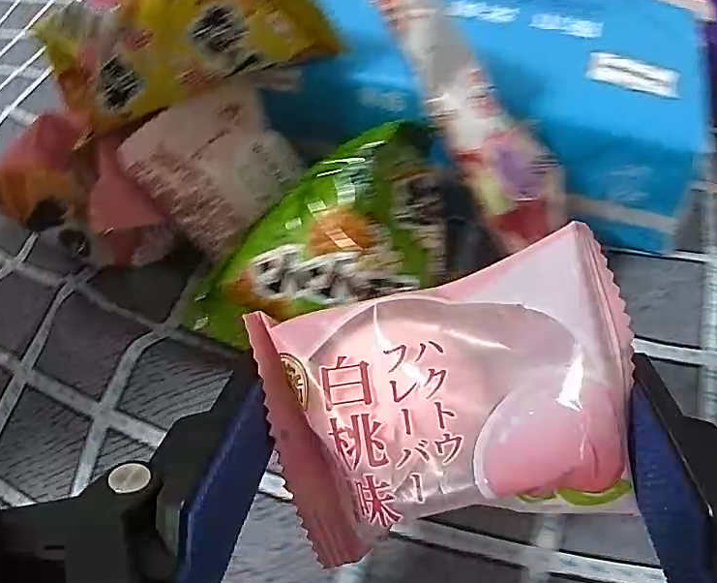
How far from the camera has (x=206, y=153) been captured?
0.176 metres

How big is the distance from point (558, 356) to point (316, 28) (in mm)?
122

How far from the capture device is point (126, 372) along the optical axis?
0.174 meters

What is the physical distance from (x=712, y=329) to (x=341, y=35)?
14.9 cm

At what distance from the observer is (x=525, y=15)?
176 millimetres

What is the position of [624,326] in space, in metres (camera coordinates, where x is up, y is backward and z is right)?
(-0.007, -0.095, 0.045)

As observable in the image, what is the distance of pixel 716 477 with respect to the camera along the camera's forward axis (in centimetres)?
7.1

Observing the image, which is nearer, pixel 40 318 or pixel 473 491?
pixel 473 491

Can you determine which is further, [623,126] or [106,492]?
[623,126]

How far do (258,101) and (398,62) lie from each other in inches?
1.98

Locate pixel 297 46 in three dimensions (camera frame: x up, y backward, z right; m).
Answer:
(0.073, -0.168, -0.020)

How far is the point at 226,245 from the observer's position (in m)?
0.179

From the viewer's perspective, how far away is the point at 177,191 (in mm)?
171

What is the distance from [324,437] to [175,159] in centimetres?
10.5

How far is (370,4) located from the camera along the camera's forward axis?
0.623 ft

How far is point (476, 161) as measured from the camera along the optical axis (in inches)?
5.71

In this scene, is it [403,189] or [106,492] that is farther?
[403,189]

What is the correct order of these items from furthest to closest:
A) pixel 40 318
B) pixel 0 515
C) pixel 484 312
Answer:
pixel 40 318, pixel 484 312, pixel 0 515

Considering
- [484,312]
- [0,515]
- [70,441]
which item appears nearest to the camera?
[0,515]

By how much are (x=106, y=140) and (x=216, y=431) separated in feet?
0.359

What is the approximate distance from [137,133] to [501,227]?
0.357 ft

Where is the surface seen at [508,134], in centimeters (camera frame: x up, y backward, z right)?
(4.0, -14.6, 3.8)

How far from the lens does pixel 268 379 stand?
11.0 cm
